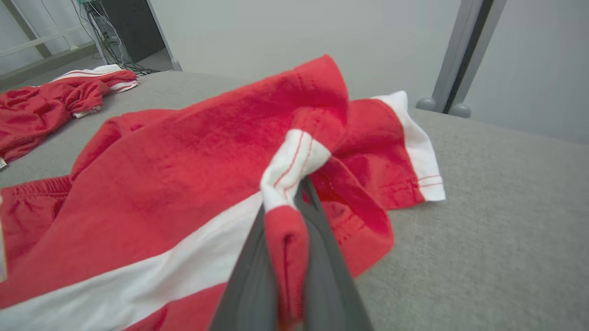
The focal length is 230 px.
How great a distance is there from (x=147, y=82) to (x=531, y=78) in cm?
73.3

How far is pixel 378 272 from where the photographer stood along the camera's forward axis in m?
0.132

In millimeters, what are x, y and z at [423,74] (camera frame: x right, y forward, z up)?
(284, 484, 193)

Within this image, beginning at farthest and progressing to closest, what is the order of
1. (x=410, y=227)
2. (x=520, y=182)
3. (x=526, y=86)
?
(x=526, y=86) > (x=520, y=182) > (x=410, y=227)

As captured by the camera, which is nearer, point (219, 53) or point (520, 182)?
point (520, 182)

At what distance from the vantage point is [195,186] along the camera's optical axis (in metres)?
0.133

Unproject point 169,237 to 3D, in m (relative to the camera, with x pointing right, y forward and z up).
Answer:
(-0.075, 0.134, -0.045)

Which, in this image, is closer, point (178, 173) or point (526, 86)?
point (178, 173)

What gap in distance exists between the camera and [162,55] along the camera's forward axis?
1767mm

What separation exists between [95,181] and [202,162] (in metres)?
0.075

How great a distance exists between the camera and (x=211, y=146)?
0.135 m

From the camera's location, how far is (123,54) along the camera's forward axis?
1624 millimetres

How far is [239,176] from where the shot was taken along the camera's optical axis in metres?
0.131

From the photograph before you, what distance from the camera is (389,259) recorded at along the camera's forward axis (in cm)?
13.6

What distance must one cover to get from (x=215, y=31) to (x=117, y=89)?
434 millimetres

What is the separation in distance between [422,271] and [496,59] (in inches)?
18.93

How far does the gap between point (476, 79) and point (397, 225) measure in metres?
0.461

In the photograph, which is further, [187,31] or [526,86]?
[187,31]

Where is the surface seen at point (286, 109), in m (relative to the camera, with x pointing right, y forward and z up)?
(-0.004, 0.122, 0.029)

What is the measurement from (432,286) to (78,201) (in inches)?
8.82

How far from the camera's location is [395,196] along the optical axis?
0.523ft

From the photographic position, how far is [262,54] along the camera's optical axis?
0.681m

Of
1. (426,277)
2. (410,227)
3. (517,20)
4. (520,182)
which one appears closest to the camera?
(426,277)
